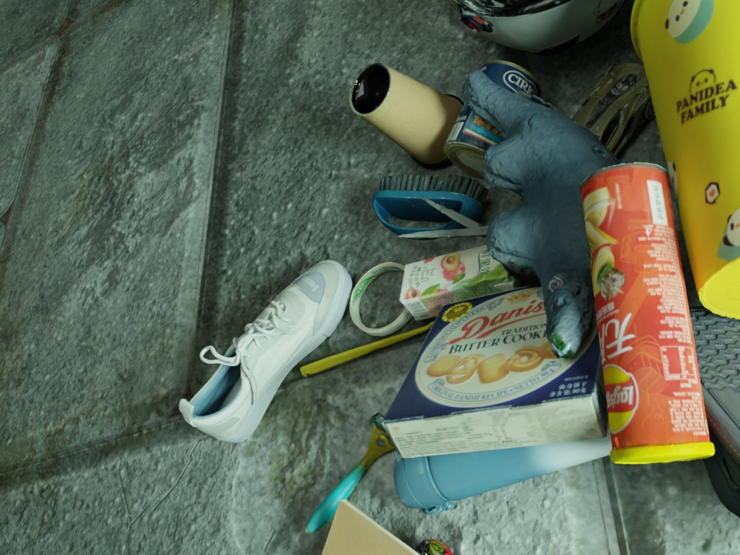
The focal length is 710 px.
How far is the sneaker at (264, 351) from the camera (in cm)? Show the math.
Edges: (333, 260), (199, 430)
Actual size across the view ≈ 24.4 cm
Size in the image = √((333 - 199)² + (430 - 260)²) = 216 px
Depth = focal length · actual size / size in the image = 710 · 24.4 / 216 = 80.2 cm
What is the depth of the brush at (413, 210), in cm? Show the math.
Edges: (372, 204), (484, 204)
Actual size across the view ≈ 12.6 cm
Size in the image = 484 - 372 = 112 px
Depth = focal length · actual size / size in the image = 710 · 12.6 / 112 = 79.9 cm
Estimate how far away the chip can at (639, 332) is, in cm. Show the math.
Edges: (630, 163), (664, 463)
Actual size across the view ≈ 22.4 cm
Size in the image = √((664 - 630)² + (463 - 163)²) = 302 px
Depth = focal length · actual size / size in the image = 710 · 22.4 / 302 = 52.7 cm
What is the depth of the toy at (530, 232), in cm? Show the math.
Edges: (525, 96), (565, 358)
Actual size across the view ≈ 24.5 cm
Size in the image = √((565 - 525)² + (358 - 96)²) = 265 px
Depth = focal length · actual size / size in the image = 710 · 24.5 / 265 = 65.6 cm
